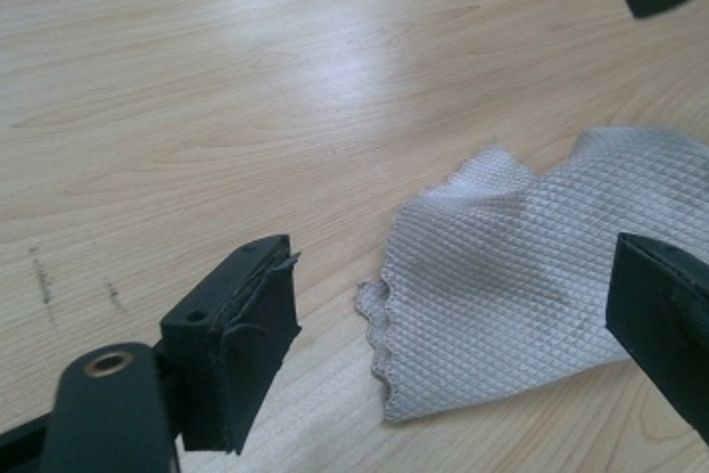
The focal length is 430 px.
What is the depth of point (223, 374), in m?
0.067
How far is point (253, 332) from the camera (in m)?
0.074
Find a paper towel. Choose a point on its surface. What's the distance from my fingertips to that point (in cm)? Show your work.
Where the fingertips would meet: pixel (442, 263), depth ≈ 11.4 cm
Paper towel: pixel (539, 285), depth ≈ 15.8 cm
Forward = object depth - fingertip depth = 15.8 - 11.4 = 4.4 cm
Right of the fingertips ≈ 3.9 cm
Down from the fingertips ≈ 1.1 cm
Straight-line distance = √(forward² + right² + down²) = √(4.4² + 3.9² + 1.1²) = 6.0 cm
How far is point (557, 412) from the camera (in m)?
0.173
